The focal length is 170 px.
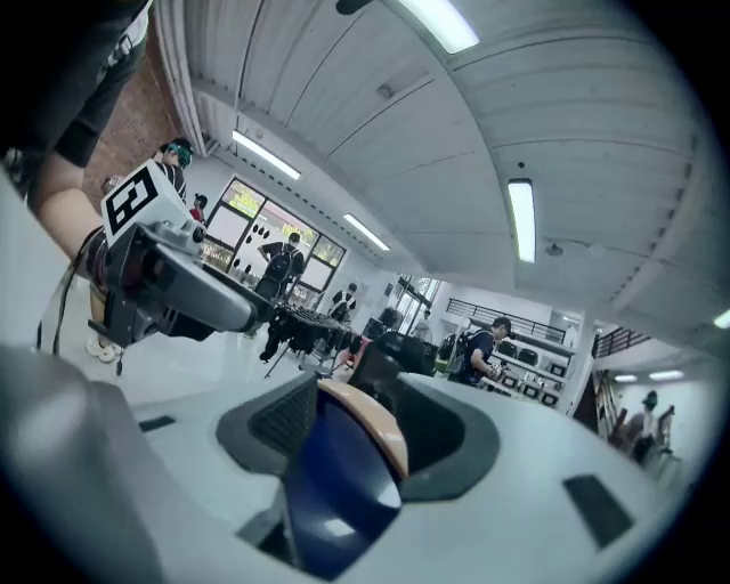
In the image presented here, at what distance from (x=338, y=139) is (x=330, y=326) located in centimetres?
214.8

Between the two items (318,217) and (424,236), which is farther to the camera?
(318,217)

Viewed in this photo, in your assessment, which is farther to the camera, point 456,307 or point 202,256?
point 456,307

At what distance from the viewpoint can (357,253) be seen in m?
5.052

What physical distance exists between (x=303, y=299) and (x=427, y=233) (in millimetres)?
3629

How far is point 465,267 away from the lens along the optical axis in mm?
3046

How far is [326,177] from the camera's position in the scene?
7.533 ft

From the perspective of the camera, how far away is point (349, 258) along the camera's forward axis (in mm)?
4969

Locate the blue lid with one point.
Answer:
(337, 497)

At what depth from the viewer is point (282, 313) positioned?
1215 millimetres

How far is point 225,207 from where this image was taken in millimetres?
3071

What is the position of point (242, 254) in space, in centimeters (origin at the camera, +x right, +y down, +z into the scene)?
(-272.1, -85.9, 358.3)

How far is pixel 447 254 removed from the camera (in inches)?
119.14

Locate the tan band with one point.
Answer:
(373,429)

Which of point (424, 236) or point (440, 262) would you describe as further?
point (440, 262)

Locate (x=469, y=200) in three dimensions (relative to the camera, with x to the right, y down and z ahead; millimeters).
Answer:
(1299, -1060, 1657)

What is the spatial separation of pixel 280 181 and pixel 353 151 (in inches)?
90.12

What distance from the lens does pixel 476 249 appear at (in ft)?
7.822

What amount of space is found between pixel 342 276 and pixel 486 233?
12.350 feet
